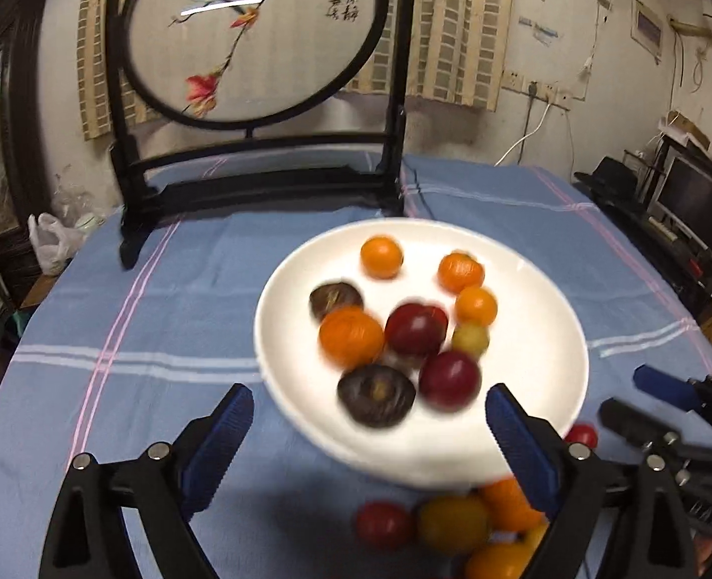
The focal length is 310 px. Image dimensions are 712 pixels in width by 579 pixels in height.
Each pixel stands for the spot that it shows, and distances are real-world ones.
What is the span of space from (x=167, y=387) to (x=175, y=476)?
0.543ft

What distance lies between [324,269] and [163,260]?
0.198m

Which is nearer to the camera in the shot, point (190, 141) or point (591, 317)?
point (591, 317)

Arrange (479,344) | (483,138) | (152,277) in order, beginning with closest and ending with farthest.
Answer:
(479,344) < (152,277) < (483,138)

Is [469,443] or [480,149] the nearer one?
[469,443]

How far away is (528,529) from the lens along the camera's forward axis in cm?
11.2

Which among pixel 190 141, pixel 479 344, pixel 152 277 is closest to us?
pixel 479 344

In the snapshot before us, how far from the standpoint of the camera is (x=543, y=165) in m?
1.028

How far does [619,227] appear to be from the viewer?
33.06 inches

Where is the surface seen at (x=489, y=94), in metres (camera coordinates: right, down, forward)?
(0.408, -0.616, 0.754)

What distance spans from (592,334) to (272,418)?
30.8 cm

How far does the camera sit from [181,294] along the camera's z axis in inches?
10.52

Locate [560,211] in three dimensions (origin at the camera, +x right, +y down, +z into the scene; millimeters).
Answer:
(366, -147, 456)

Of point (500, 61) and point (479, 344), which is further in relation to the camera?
point (500, 61)

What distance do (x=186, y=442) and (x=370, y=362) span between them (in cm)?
13.0

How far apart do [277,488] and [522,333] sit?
22.7cm

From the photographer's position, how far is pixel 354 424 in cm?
17.4

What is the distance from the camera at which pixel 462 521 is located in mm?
111

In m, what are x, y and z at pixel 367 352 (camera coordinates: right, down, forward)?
(0.007, 0.039, 0.191)

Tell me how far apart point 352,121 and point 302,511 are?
105.4 cm

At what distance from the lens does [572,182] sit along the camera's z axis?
1.068 m

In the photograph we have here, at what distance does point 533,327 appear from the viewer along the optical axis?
0.786 feet

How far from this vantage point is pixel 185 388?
0.639 ft
